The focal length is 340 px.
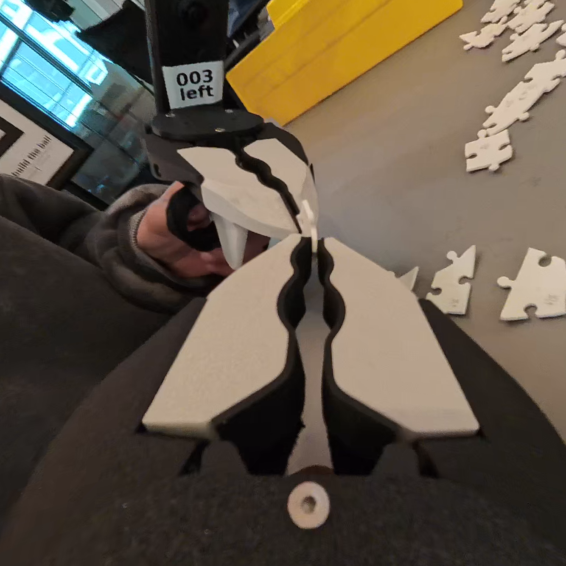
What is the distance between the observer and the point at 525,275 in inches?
6.17

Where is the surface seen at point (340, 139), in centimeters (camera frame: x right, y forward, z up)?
(6.5, 36.1, 15.8)

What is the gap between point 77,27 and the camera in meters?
4.139

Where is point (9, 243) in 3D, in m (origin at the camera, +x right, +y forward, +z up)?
(-0.214, 0.292, 0.033)

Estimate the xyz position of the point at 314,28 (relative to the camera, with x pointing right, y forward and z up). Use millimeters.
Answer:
(37, 369, 288)

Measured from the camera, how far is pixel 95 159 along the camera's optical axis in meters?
4.084

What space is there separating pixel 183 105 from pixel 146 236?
4.08 inches

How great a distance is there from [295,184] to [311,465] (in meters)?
0.153

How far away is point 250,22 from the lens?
1334 mm

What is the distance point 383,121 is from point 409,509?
1.121ft

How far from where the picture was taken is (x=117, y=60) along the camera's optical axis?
1037 millimetres

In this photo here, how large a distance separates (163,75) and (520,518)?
261mm

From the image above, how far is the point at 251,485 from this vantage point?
0.053 meters

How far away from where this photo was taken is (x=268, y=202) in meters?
0.161

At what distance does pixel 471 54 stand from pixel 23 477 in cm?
43.4

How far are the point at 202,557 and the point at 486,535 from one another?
38 mm

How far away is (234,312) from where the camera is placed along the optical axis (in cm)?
9.1

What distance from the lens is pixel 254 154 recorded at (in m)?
0.198
